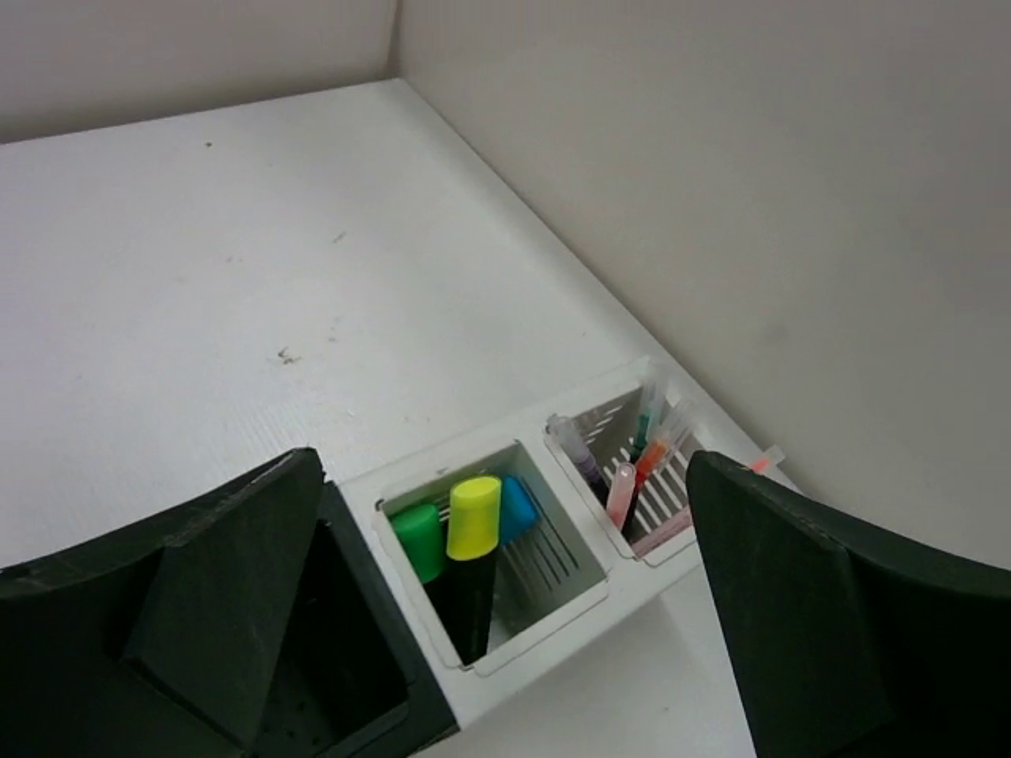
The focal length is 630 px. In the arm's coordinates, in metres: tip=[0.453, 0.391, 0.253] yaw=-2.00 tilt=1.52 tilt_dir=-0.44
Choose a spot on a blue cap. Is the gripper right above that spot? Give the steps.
Blue cap: at (517, 517)
Where the gripper would land: (416, 613)
Offset right in the image ≈ 0.047 m
Offset up in the image ≈ 0.054 m
Image right, in the arm's axes = (cos(yaw), sin(yaw)) = (cos(-2.00), sin(-2.00)) = (-0.416, -0.909)
Image up, in the arm's axes = (-sin(yaw), cos(yaw)) = (0.909, -0.416)
Move = offset right · image right + offset up · image up = 0.047 · (-0.416, -0.909) + 0.054 · (0.909, -0.416) = (0.030, -0.065) m
Target = tip + move = (0.453, 0.391) + (0.030, -0.065) = (0.483, 0.326) m
Distance to move = √(0.030² + (-0.065)²) = 0.072 m
Lined up (within 0.02 m)? 0.072 ≥ 0.02, so no
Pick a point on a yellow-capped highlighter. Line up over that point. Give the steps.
Yellow-capped highlighter: at (476, 498)
Where the gripper would land: (416, 613)
Offset right in the image ≈ 0.021 m
Offset up in the image ≈ 0.050 m
Image right, in the arm's axes = (cos(yaw), sin(yaw)) = (cos(-2.00), sin(-2.00)) = (-0.416, -0.909)
Image up, in the arm's axes = (-sin(yaw), cos(yaw)) = (0.909, -0.416)
Move = offset right · image right + offset up · image up = 0.021 · (-0.416, -0.909) + 0.050 · (0.909, -0.416) = (0.037, -0.040) m
Target = tip + move = (0.453, 0.391) + (0.037, -0.040) = (0.490, 0.351) m
Distance to move = √(0.037² + (-0.040)²) = 0.054 m
Lined up to begin with (within 0.02 m)? 0.054 ≥ 0.02, so no
